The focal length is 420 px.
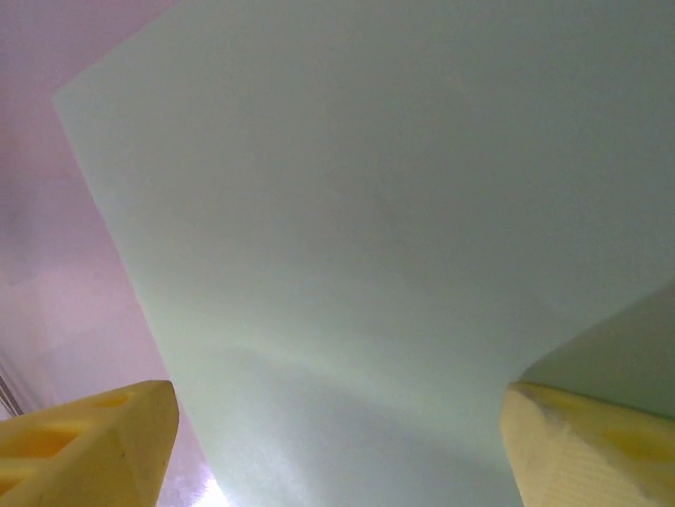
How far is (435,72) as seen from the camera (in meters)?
0.074

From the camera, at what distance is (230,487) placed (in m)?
0.186

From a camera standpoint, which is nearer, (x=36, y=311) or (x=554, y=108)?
(x=554, y=108)

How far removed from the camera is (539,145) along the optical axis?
0.070 meters

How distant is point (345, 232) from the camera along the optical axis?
0.098 m

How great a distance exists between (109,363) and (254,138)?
0.164 meters

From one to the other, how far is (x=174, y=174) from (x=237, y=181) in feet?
0.085

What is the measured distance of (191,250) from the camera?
0.133 meters

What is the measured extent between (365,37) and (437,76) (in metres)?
0.016

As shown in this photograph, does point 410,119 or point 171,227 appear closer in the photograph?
point 410,119

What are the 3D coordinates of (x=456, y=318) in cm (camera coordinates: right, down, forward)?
(2.7, 1.4, 9.1)

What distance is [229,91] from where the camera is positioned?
0.101 m

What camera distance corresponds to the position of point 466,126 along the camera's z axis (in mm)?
75

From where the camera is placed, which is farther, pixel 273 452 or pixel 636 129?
pixel 273 452

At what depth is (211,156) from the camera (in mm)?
112

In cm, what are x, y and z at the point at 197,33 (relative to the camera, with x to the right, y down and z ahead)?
(-3.3, -5.3, 9.9)

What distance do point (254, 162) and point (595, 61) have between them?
74 millimetres

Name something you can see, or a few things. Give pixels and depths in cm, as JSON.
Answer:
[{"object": "sheet", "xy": [348, 210], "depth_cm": 9.5}]
